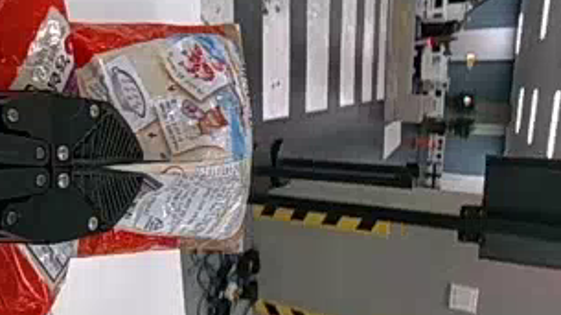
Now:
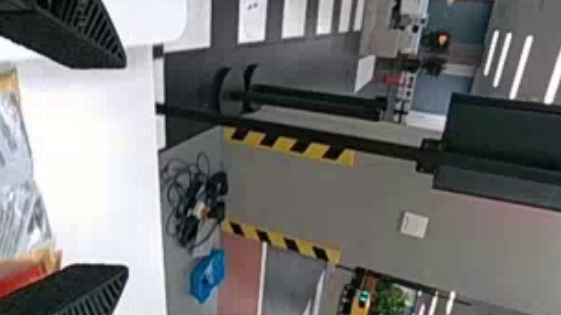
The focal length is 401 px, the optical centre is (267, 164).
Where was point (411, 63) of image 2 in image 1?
[438, 126]
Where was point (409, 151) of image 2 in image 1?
[448, 220]
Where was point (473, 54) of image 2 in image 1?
[501, 113]
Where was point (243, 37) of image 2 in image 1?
[268, 115]
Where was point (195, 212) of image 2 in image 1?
[227, 294]
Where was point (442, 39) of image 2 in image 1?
[467, 101]
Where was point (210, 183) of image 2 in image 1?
[242, 261]
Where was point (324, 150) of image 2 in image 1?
[357, 222]
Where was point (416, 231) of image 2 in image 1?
[467, 305]
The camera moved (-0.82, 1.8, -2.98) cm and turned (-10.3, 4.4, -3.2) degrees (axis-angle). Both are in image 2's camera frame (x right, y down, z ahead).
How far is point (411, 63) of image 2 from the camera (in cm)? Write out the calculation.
In image 1: (438, 126)
Lens distortion: small
With the camera's turn undone = (438, 126) rotated by (10.3, -4.4, 3.2) degrees = (411, 62)
Parallax in y = 62 - 63 = -1 px, too small to triangulate
Depth ≈ 1325.7 cm
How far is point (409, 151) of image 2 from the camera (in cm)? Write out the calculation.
In image 1: (448, 220)
Lens distortion: small
With the camera's turn undone = (448, 220) rotated by (10.3, -4.4, 3.2) degrees = (409, 156)
Parallax in y = 156 - 151 = 5 px, too small to triangulate
Depth ≈ 128.1 cm
